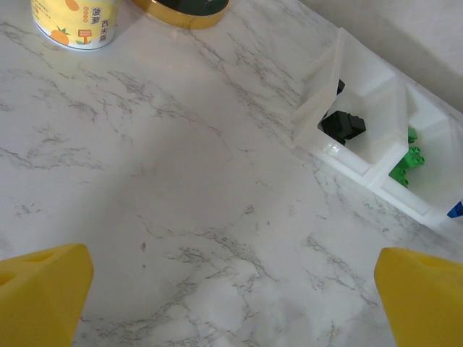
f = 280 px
Gripper needs to face the round yellow-labelled can located at 77,24. What's the shift across and up/down (cm)? Leave out the unit. Count right and up as positive. [-14.3, 6.4]
What advance is still needed to bring the fingertips level with the round yellow-labelled can located at 77,24 (cm)? Leave out the unit. 21.4
